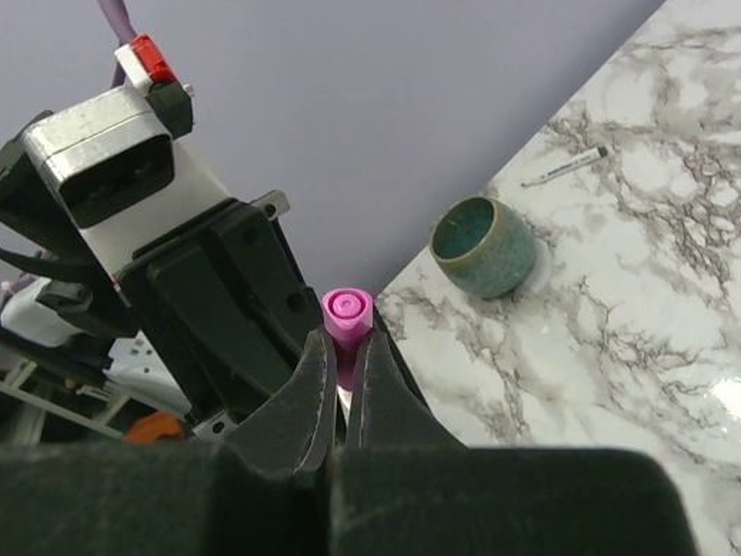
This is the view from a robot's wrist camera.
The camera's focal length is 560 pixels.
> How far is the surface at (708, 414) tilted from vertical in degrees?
roughly 90°
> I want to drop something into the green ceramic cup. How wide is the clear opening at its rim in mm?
roughly 84mm
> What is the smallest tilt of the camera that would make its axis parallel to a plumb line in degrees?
roughly 58°
